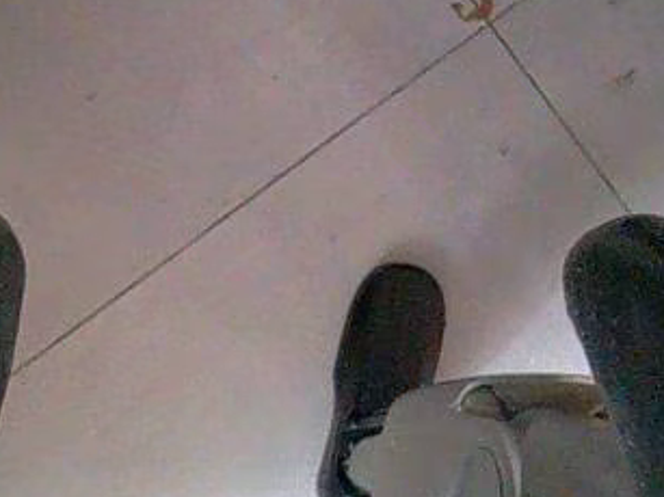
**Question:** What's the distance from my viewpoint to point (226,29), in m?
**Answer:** 0.642 m

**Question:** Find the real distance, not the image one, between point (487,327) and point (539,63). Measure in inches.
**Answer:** 7.7 in

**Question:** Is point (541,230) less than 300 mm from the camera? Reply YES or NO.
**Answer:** NO

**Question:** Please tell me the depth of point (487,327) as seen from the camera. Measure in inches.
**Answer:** 25.9 in

